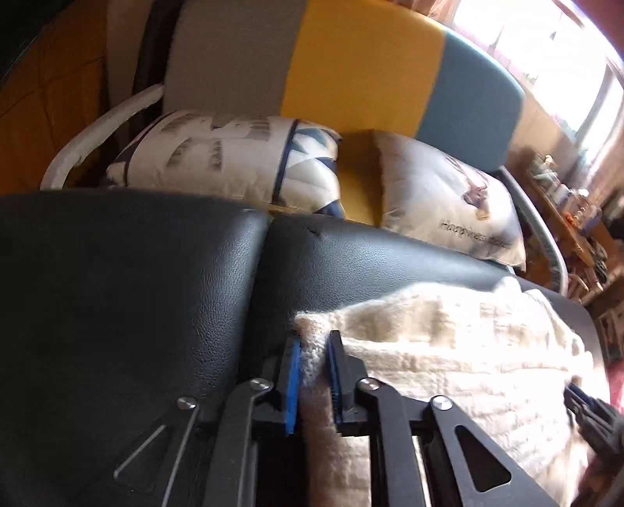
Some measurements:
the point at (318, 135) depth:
50.1 centimeters
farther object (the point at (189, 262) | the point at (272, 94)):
the point at (272, 94)
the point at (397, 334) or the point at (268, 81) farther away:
the point at (268, 81)
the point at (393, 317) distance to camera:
15.2 centimeters
